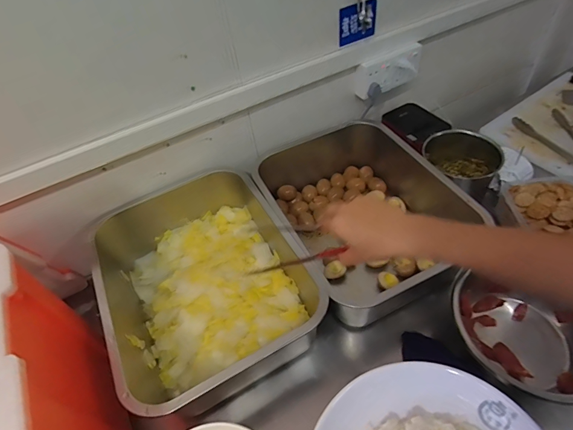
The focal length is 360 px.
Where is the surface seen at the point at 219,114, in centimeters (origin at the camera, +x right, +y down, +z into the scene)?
(-13.7, -20.6, 75.2)

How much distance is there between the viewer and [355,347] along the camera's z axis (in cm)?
72.8

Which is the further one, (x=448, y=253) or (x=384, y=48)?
(x=384, y=48)

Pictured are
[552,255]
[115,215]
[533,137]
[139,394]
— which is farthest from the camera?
[533,137]

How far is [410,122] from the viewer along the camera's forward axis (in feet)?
3.115

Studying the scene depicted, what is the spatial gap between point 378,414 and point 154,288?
578mm

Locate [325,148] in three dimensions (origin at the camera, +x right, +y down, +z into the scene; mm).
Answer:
(102, -170, 932)

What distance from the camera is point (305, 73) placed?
0.820 meters

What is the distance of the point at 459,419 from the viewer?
332mm

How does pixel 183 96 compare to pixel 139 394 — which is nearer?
pixel 139 394

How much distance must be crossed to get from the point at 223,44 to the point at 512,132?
83.5 centimetres

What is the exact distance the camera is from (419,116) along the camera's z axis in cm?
96.6

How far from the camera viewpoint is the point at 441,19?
4.160ft

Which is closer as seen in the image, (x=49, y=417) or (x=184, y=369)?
(x=49, y=417)

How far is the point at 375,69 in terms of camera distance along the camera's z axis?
858mm

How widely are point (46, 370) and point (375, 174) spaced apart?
2.482 feet

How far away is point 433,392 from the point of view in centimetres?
34.1

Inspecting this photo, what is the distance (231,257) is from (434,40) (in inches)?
47.46

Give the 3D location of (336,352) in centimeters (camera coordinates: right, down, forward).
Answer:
(10.1, 28.1, 72.8)

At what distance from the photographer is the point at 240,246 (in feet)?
2.596

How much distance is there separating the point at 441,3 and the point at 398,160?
735mm

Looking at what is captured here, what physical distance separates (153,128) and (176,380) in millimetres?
468

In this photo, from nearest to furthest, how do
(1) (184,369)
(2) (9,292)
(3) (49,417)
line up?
(3) (49,417) → (2) (9,292) → (1) (184,369)
